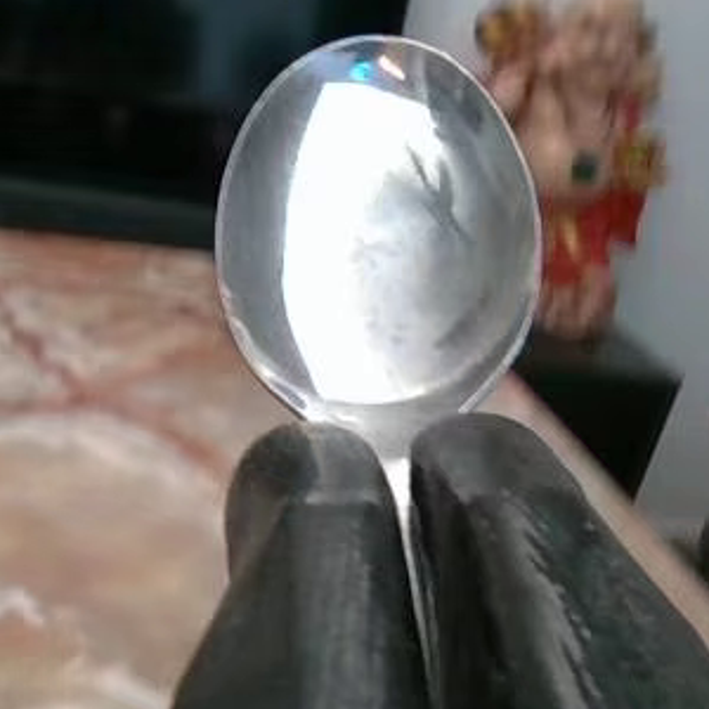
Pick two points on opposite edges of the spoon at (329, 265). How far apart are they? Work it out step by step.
Physical size ≈ 4.2 cm
Edges: (217, 212), (514, 354)
Size in the image = √((514 - 217)² + (354 - 212)²) = 329 px
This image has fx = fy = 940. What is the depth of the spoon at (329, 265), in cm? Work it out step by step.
Depth = focal length · physical size / size in the image = 940 · 4.2 / 329 = 12.0 cm
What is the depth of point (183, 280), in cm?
77.8
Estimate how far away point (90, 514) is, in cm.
43.1
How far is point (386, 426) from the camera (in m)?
0.12
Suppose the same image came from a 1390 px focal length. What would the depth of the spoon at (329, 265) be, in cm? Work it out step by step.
Depth = focal length · physical size / size in the image = 1390 · 4.2 / 329 = 17.7 cm
